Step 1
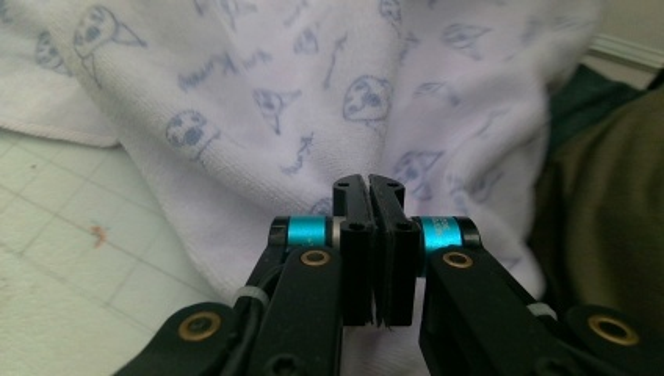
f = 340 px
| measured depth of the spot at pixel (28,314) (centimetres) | 13 |
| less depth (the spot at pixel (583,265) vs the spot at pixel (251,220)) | spot at pixel (251,220) |
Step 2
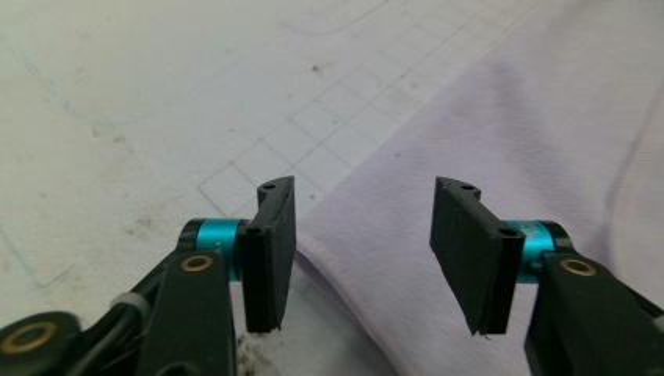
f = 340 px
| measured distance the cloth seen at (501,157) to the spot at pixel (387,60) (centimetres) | 9 |
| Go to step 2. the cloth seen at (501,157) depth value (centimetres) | 17 |
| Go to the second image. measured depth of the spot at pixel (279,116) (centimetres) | 18 |
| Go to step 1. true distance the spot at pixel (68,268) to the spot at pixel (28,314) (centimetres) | 2 |
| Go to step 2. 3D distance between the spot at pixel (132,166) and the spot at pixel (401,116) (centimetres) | 14 |
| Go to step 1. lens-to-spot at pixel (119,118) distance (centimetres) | 15 |
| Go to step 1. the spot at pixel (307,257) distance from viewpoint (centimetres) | 7 |
